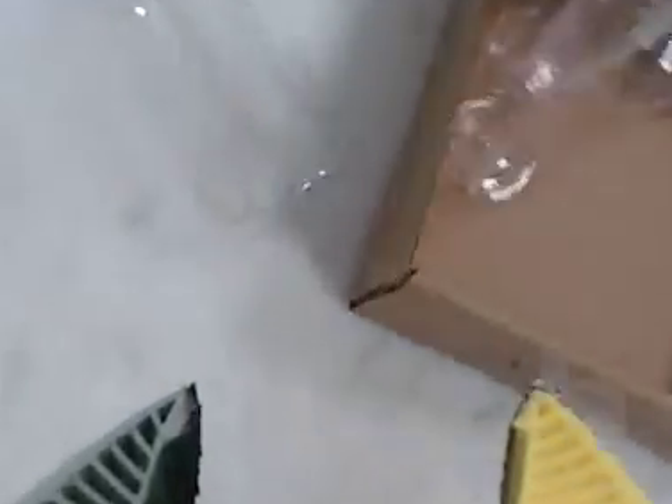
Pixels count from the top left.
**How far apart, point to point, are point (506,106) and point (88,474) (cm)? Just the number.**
25.2

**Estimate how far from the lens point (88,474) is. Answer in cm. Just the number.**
10.3

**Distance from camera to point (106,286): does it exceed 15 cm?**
yes

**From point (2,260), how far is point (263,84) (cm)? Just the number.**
11.1

